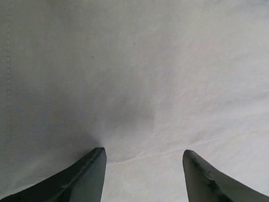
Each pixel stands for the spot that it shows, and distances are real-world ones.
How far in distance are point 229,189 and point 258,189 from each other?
28.2 cm

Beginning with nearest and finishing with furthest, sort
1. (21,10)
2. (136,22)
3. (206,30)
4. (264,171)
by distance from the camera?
(21,10)
(136,22)
(206,30)
(264,171)

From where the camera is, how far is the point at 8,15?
0.107 meters

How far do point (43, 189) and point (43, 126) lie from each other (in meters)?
0.054

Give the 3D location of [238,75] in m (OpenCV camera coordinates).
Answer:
(0.085, -0.021, 0.205)

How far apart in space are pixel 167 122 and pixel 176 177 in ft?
0.191

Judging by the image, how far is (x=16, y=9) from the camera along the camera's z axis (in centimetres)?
10.8

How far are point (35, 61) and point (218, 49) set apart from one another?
12.3 cm

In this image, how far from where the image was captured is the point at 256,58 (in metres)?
0.211

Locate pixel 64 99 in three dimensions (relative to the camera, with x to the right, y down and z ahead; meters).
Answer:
(-0.036, 0.000, 0.132)

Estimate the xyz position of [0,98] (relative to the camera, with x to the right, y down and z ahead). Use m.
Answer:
(-0.060, -0.001, 0.116)

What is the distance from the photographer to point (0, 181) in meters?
0.128

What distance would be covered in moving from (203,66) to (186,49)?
22 millimetres

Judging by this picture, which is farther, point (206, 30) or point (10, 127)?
point (206, 30)

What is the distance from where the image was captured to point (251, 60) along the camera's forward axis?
20.7 cm

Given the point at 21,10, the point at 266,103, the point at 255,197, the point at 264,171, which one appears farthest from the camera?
the point at 264,171

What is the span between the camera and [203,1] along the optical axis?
0.159m

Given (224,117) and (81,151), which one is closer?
(81,151)

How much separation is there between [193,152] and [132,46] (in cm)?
6.7

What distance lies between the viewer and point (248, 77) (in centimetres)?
21.3

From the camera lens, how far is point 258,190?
0.317 m

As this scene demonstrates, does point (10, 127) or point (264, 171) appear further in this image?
point (264, 171)

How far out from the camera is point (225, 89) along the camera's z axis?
0.664 feet
